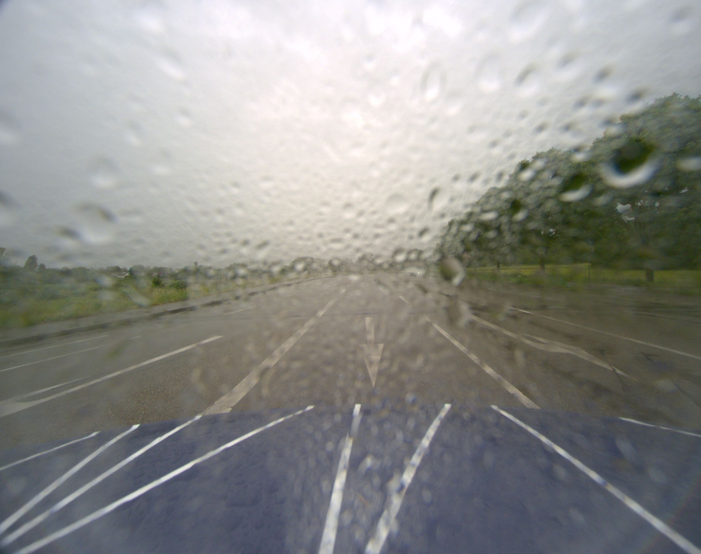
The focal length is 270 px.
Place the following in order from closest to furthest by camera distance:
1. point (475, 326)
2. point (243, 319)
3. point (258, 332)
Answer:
1. point (475, 326)
2. point (258, 332)
3. point (243, 319)

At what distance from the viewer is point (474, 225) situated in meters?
33.7

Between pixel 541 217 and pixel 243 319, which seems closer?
pixel 243 319

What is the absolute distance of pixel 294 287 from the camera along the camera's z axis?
25406 mm

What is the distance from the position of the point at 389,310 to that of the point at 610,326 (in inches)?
247

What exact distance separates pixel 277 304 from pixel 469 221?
3050 cm

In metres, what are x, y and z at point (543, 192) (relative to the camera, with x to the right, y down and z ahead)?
(16.53, -7.20, 22.09)

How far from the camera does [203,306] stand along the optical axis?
1390 centimetres

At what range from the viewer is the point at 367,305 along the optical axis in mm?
11624

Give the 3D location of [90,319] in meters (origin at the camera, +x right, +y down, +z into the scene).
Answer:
(-10.16, 1.63, 10.77)

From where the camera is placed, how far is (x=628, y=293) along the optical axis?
13156 mm

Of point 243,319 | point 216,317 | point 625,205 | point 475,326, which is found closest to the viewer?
point 475,326

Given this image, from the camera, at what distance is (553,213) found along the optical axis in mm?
22109

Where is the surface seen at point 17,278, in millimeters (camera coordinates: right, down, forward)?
(-37452, 130, 31086)

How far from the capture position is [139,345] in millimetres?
6973

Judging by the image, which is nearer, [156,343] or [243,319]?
[156,343]

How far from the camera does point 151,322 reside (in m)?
10.9

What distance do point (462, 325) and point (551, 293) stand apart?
13674 mm

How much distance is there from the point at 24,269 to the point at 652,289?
184ft

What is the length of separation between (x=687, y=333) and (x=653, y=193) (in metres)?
14.3

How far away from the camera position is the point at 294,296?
1708 centimetres

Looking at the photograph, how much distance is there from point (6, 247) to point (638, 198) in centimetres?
5678

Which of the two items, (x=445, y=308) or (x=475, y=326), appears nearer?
(x=475, y=326)
